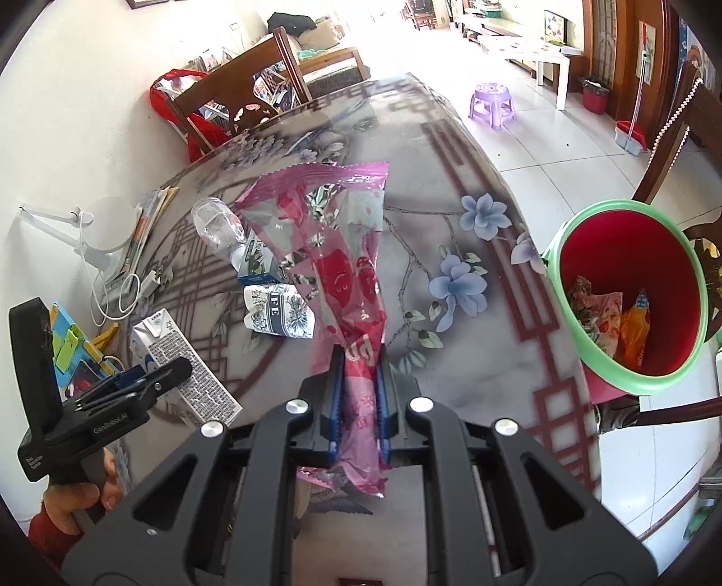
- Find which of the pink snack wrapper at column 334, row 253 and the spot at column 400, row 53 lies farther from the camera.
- The spot at column 400, row 53
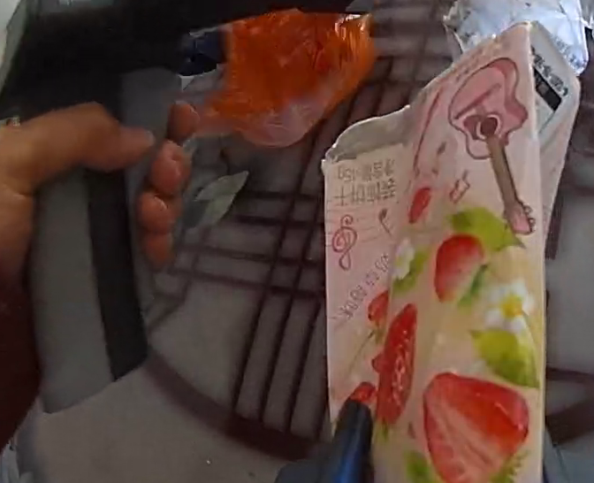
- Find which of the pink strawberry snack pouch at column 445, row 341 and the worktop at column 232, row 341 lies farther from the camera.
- The worktop
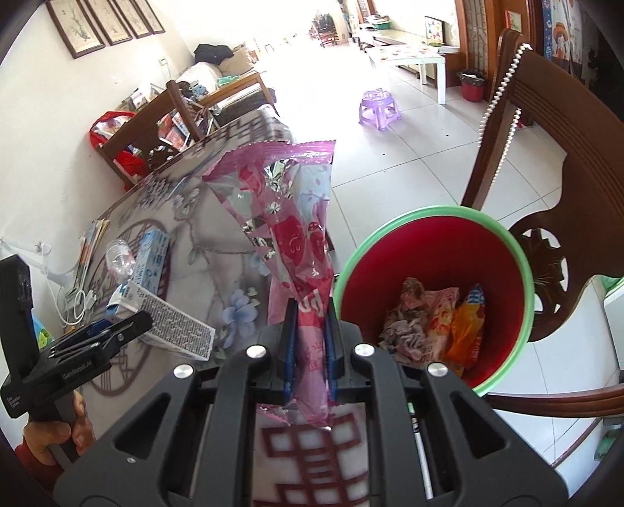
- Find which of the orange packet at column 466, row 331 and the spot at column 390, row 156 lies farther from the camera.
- The spot at column 390, row 156
